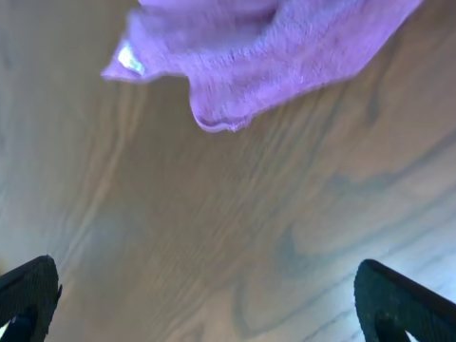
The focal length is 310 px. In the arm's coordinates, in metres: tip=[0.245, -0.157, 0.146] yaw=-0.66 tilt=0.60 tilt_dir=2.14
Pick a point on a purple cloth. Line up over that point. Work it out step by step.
Purple cloth: pixel (257, 50)
Going straight down, the gripper lands at: (322, 175)
Error right in the picture ~ -0.030 m
Error up in the picture ~ 0.082 m
Picture right, in the arm's axes = (cos(yaw), sin(yaw)) = (cos(-0.66), sin(-0.66)) = (0.790, -0.613)
Picture up, in the arm's axes = (-sin(yaw), cos(yaw)) = (0.613, 0.790)
Move = error right * picture right + error up * picture up = -0.030 * (0.790, -0.613) + 0.082 * (0.613, 0.790) = (0.027, 0.083) m
New position = tip + move = (0.245, -0.157) + (0.027, 0.083) = (0.272, -0.074) m
Length of the move = sqrt(0.027**2 + 0.083**2) = 0.087 m
Lined up to begin with (within 0.02 m)? 0.087 >= 0.02, so no
